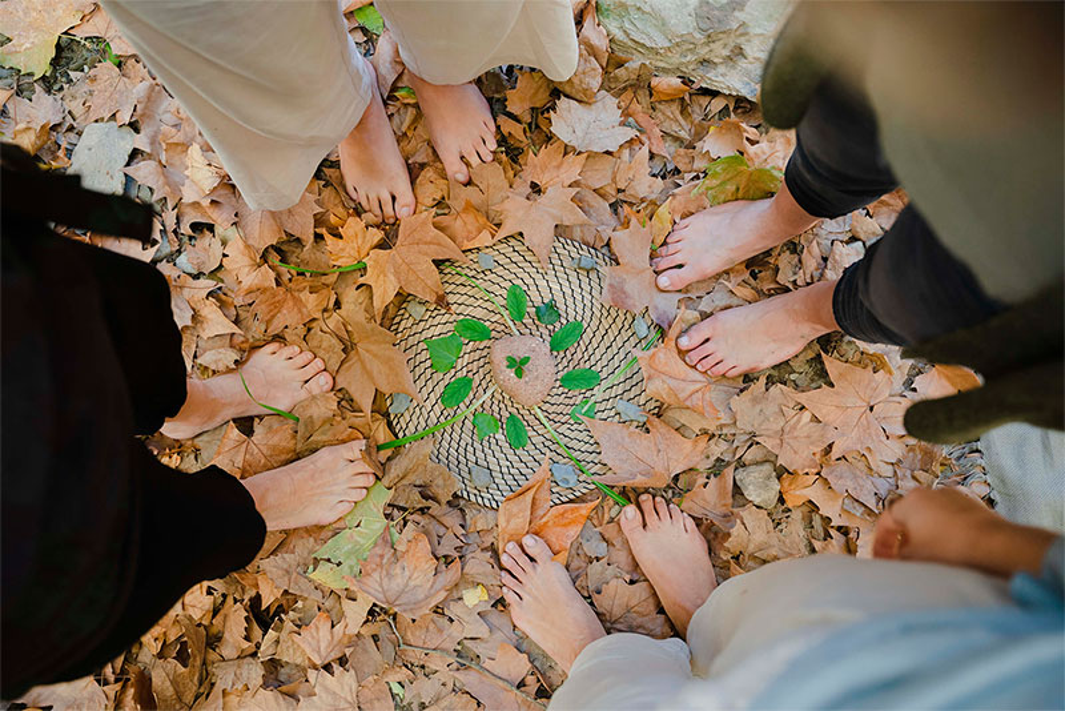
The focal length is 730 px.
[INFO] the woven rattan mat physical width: 36 centimetres
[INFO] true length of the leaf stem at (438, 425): 17 centimetres
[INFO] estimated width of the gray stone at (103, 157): 7 centimetres
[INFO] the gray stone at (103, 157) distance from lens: 102 centimetres
